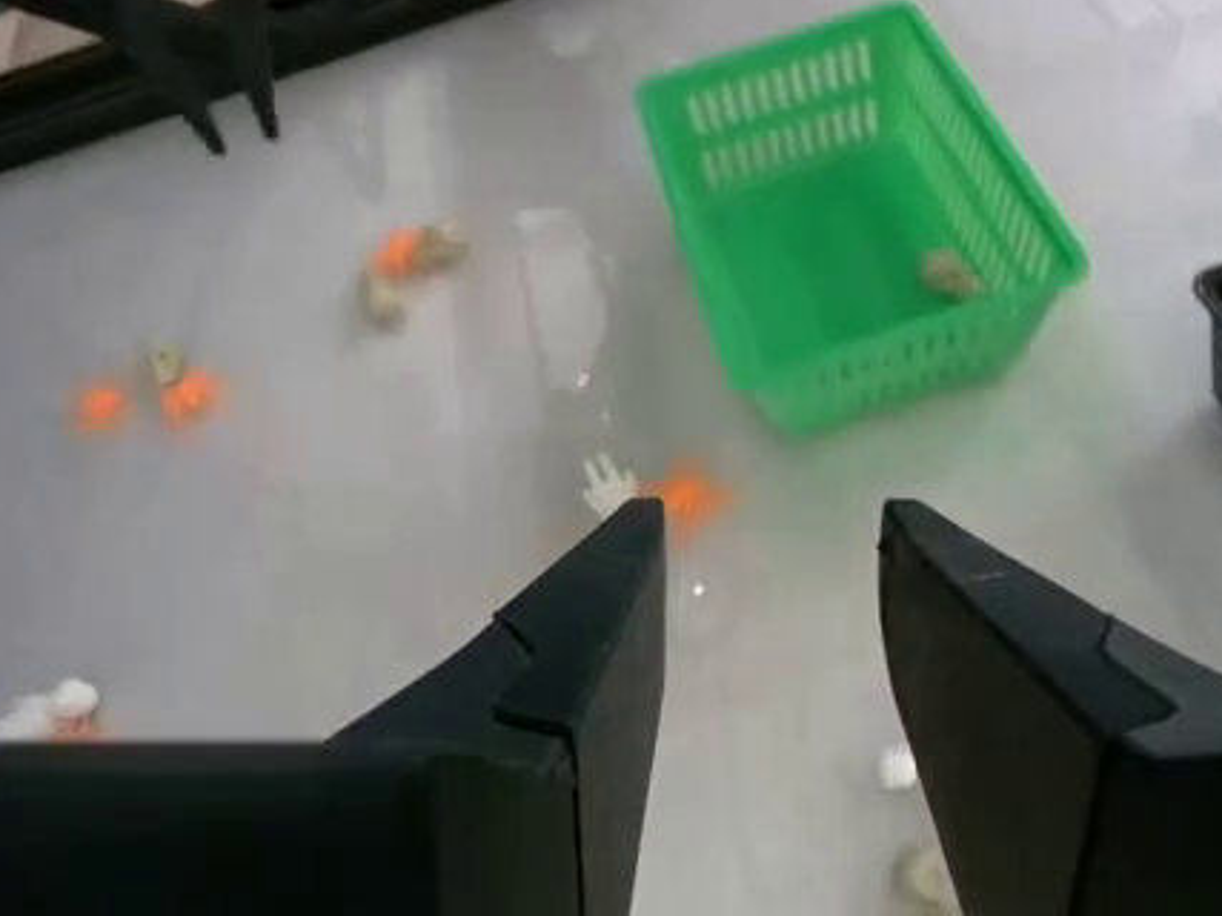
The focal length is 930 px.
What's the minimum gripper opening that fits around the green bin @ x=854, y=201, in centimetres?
11.6 cm
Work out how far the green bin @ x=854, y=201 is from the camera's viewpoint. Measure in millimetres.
381 mm
